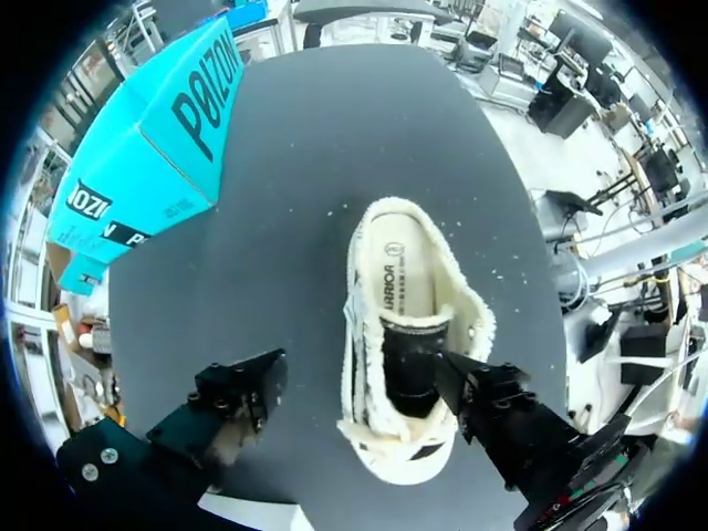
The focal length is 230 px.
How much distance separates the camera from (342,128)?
263 mm

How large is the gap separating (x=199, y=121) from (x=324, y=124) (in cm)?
16.7

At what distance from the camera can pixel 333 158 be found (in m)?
0.253

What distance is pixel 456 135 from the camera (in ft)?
0.887

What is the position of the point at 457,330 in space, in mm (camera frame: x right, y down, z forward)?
(60, 36, 141)

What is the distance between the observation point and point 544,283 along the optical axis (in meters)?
0.234

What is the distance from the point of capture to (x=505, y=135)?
122.5 cm

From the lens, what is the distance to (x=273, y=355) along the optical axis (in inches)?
3.97

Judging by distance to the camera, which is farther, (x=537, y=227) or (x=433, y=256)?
(x=537, y=227)

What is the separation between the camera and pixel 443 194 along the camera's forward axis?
24.9 centimetres

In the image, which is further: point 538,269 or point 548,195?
point 548,195

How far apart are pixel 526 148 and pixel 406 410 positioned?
73.87 inches

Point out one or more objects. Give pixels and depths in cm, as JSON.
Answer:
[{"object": "shoe", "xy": [405, 365], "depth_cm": 14.5}]

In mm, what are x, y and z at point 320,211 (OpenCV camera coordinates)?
(-47, -66, 239)

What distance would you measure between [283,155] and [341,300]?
0.193 meters

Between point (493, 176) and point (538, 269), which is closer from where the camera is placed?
point (538, 269)

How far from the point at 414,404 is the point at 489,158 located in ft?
1.033

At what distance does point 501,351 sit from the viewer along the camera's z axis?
0.710 ft
